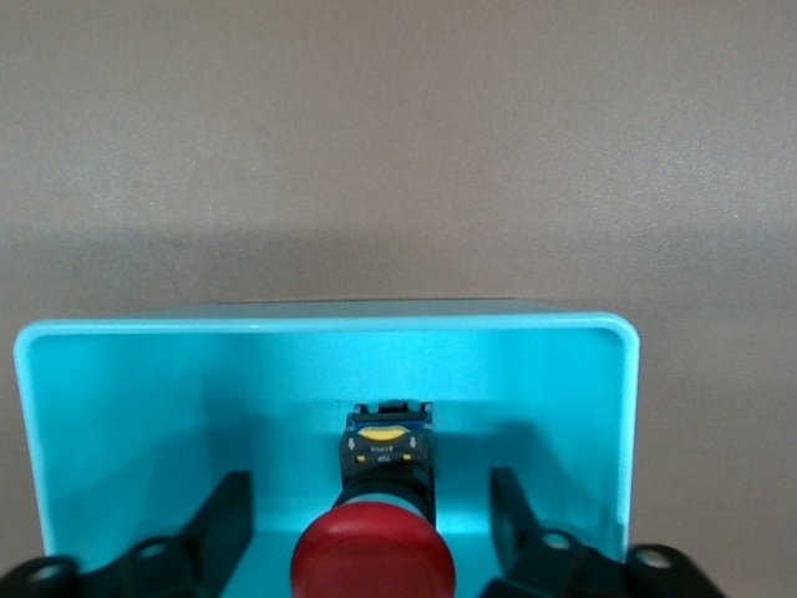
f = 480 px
Q: I need the offset from my fingertips to the light blue bin seen at (150, 399) along my own left/right, up/down and forward/back axes.
[a] left by 0.074 m / down by 0.031 m / back by 0.002 m [b] right by 0.074 m / up by 0.031 m / back by 0.002 m [c] left by 0.074 m / up by 0.031 m / back by 0.002 m [d] right by 0.074 m / down by 0.031 m / back by 0.002 m
A: [c]
Q: How far are the pincers' tips from the red button seen at (374, 563)?
[a] 0.018 m [b] 0.061 m [c] 0.033 m [d] 0.113 m
A: [b]
